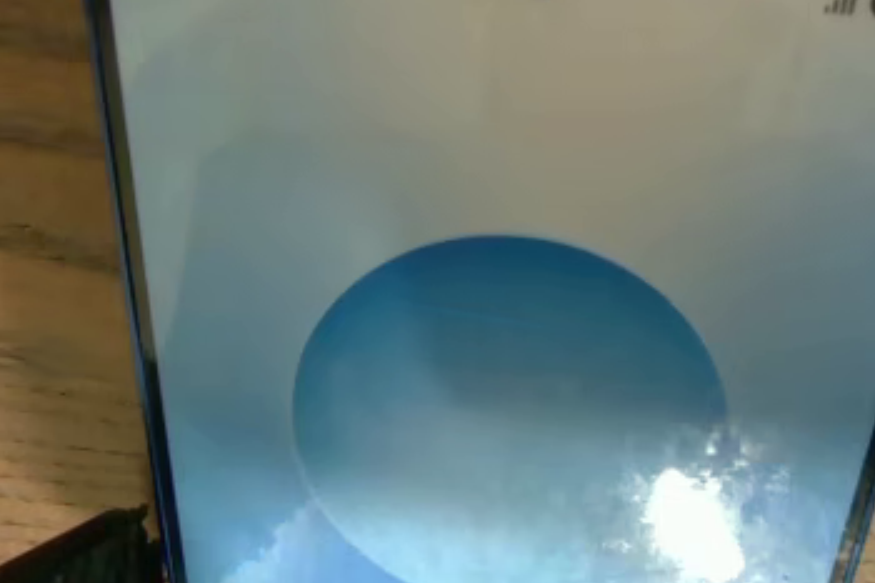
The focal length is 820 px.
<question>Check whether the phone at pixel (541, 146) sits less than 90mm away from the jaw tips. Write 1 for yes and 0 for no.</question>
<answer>1</answer>
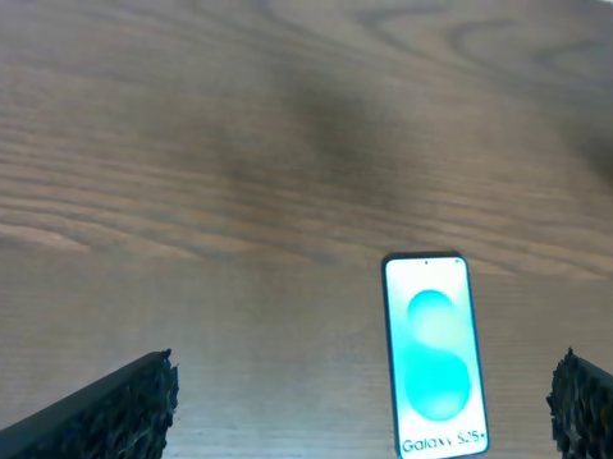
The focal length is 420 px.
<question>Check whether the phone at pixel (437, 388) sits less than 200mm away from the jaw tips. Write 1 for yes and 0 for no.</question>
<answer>0</answer>
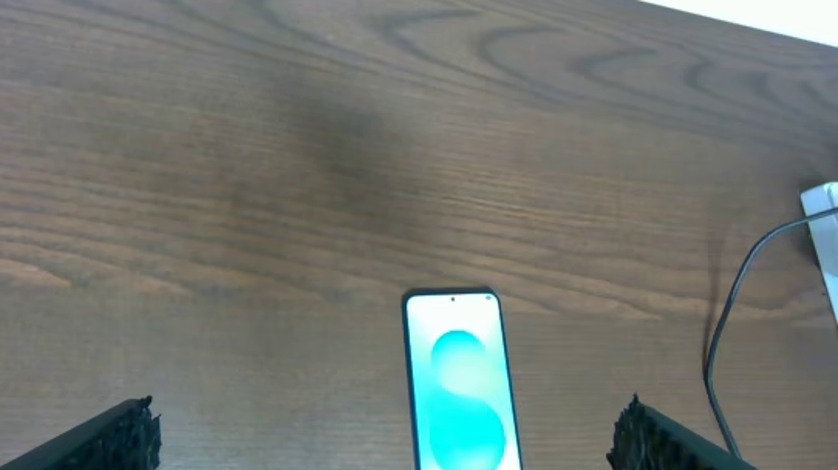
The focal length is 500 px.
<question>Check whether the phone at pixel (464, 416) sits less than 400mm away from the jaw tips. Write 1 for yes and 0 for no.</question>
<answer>1</answer>
